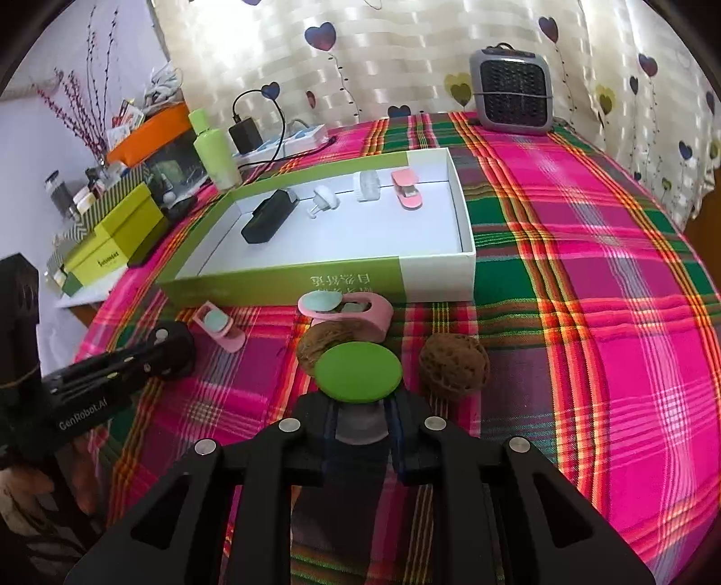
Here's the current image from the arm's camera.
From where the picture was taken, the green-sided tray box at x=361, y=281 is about 0.147m away.
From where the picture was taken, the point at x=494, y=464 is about 0.060m away.
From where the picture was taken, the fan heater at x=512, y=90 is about 0.250m away.
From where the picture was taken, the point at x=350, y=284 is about 0.150m away.
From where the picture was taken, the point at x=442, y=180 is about 0.232m away.
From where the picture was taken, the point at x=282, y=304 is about 0.178m away.
